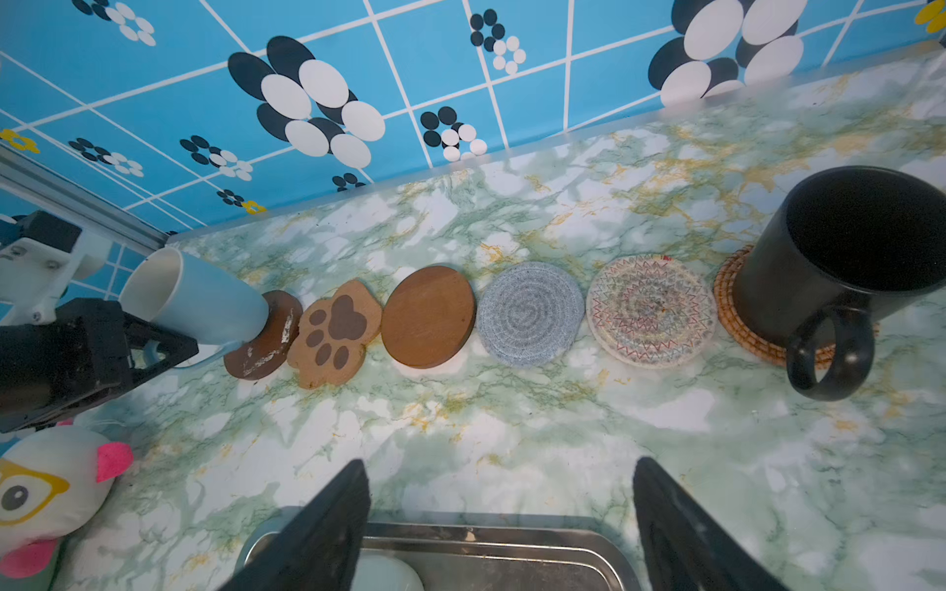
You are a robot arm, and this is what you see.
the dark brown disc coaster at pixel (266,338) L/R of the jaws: Left
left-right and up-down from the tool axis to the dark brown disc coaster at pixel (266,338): 28.7 cm left / 15.0 cm down
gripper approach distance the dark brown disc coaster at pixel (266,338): 28.2 cm
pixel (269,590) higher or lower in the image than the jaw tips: Lower
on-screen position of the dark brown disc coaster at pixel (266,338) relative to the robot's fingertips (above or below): Above
